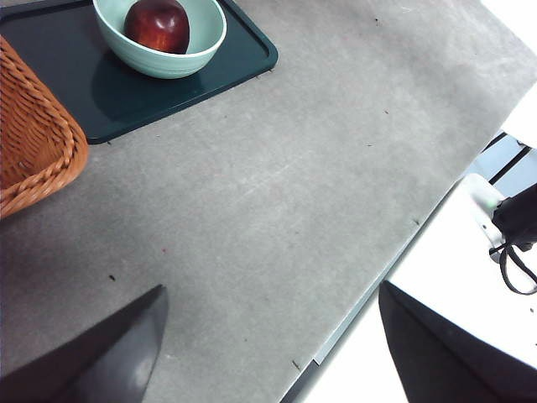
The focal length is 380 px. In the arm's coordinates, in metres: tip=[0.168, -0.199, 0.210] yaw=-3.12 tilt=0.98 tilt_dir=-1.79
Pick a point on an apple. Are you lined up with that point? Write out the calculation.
Apple: at (155, 23)
Going straight down, the gripper lands at: (189, 384)
Gap right in the picture ≈ -0.075 m
Gap up in the picture ≈ 0.283 m
Picture right, in the arm's axes = (cos(yaw), sin(yaw)) = (cos(-3.12), sin(-3.12)) = (-1.000, -0.022)
Picture up, in the arm's axes = (-sin(yaw), cos(yaw)) = (0.022, -1.000)
Move = gap right * picture right + gap up * picture up = -0.075 * (-1.000, -0.022) + 0.283 * (0.022, -1.000) = (0.081, -0.281) m
Goal = tip + move = (0.168, -0.199) + (0.081, -0.281) = (0.249, -0.480) m
Distance to move = sqrt(0.081^2 + (-0.281)^2) = 0.292 m
Lined up (within 0.02 m)? 0.292 >= 0.02, so no
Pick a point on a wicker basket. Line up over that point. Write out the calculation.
Wicker basket: at (44, 146)
Going straight down, the gripper lands at: (189, 384)
Gap right in the picture ≈ -0.127 m
Gap up in the picture ≈ 0.142 m
Picture right, in the arm's axes = (cos(yaw), sin(yaw)) = (cos(-3.12), sin(-3.12)) = (-1.000, -0.022)
Picture up, in the arm's axes = (-sin(yaw), cos(yaw)) = (0.022, -1.000)
Move = gap right * picture right + gap up * picture up = -0.127 * (-1.000, -0.022) + 0.142 * (0.022, -1.000) = (0.130, -0.139) m
Goal = tip + move = (0.168, -0.199) + (0.130, -0.139) = (0.298, -0.338) m
Distance to move = sqrt(0.130^2 + (-0.139)^2) = 0.190 m
Already lined up (within 0.02 m)? 0.190 >= 0.02, so no
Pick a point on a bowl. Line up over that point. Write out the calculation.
Bowl: at (207, 24)
Going straight down, the gripper lands at: (189, 384)
Gap right in the picture ≈ -0.029 m, ignoring height (the point only appears right of the landing spot because of the viewpoint)
Gap up in the picture ≈ 0.329 m
Picture right, in the arm's axes = (cos(yaw), sin(yaw)) = (cos(-3.12), sin(-3.12)) = (-1.000, -0.022)
Picture up, in the arm's axes = (-sin(yaw), cos(yaw)) = (0.022, -1.000)
Move = gap right * picture right + gap up * picture up = -0.029 * (-1.000, -0.022) + 0.329 * (0.022, -1.000) = (0.036, -0.328) m
Goal = tip + move = (0.168, -0.199) + (0.036, -0.328) = (0.204, -0.527) m
Distance to move = sqrt(0.036^2 + (-0.328)^2) = 0.330 m
Already lined up (within 0.02 m)? 0.330 >= 0.02, so no
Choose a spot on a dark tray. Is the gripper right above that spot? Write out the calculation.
Dark tray: at (112, 100)
Going straight down, the gripper lands at: (189, 384)
Gap right in the picture ≈ -0.101 m
Gap up in the picture ≈ 0.232 m
Picture right, in the arm's axes = (cos(yaw), sin(yaw)) = (cos(-3.12), sin(-3.12)) = (-1.000, -0.022)
Picture up, in the arm's axes = (-sin(yaw), cos(yaw)) = (0.022, -1.000)
Move = gap right * picture right + gap up * picture up = -0.101 * (-1.000, -0.022) + 0.232 * (0.022, -1.000) = (0.106, -0.230) m
Goal = tip + move = (0.168, -0.199) + (0.106, -0.230) = (0.274, -0.429) m
Distance to move = sqrt(0.106^2 + (-0.230)^2) = 0.253 m
Lined up (within 0.02 m)? 0.253 >= 0.02, so no
